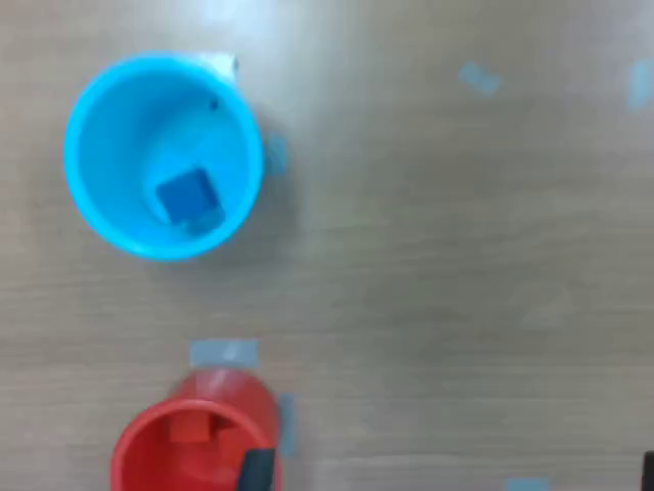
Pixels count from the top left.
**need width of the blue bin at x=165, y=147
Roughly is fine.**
approx. 10 centimeters

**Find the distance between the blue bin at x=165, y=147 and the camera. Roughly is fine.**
approx. 38 centimeters

